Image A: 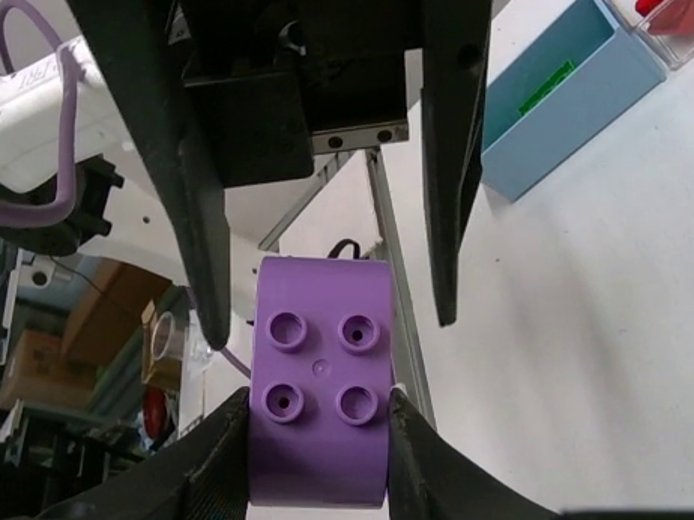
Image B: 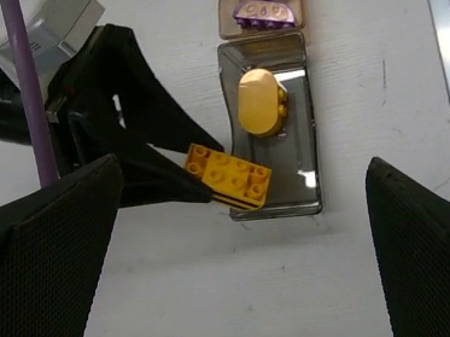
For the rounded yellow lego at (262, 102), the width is 5.0 centimetres.
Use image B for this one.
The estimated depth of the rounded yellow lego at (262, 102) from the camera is 44.7 centimetres.
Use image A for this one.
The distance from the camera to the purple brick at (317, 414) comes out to 13.0 centimetres.
